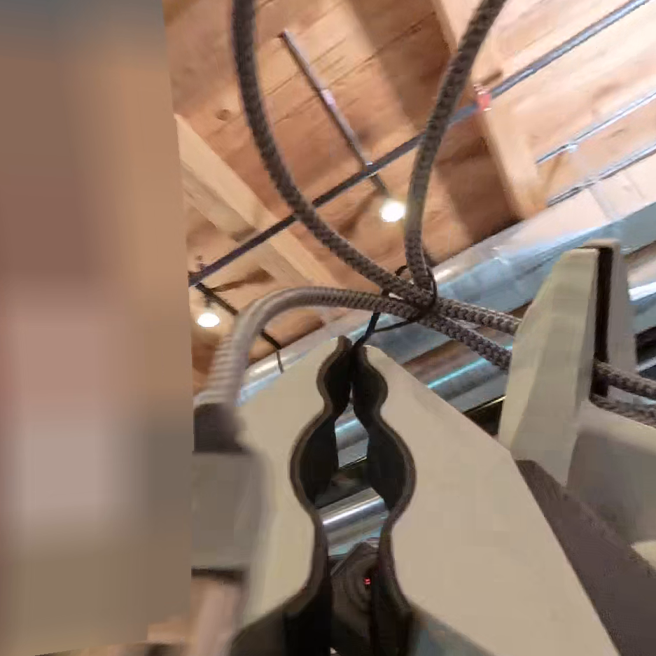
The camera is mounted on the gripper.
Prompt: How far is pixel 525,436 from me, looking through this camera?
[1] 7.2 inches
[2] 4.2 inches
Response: 2

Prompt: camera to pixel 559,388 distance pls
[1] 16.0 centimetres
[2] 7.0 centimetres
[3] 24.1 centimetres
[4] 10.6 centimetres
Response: 4

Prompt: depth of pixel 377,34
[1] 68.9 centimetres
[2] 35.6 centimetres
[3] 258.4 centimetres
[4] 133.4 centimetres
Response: 3

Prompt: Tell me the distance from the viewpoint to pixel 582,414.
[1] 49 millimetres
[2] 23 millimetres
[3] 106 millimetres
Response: 3

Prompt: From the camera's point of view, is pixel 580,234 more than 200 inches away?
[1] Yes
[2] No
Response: 2

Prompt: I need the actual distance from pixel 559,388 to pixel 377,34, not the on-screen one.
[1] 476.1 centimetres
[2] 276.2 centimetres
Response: 2

